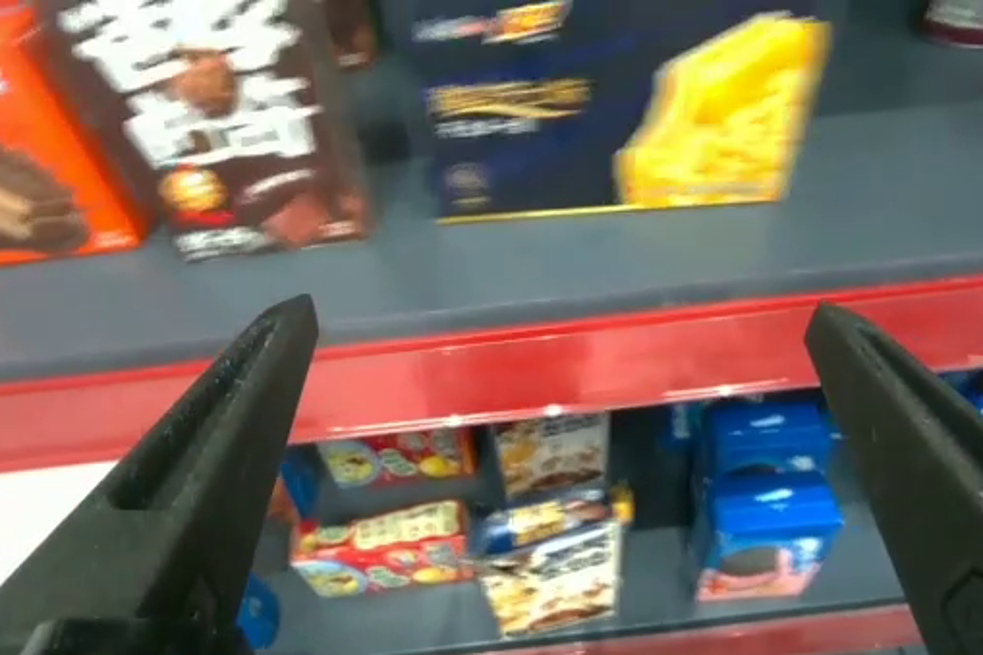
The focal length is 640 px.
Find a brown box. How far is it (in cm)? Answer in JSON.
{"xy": [196, 78], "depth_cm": 23.4}
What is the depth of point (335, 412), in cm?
26.8
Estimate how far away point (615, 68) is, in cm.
25.0
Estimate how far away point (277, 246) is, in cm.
29.1
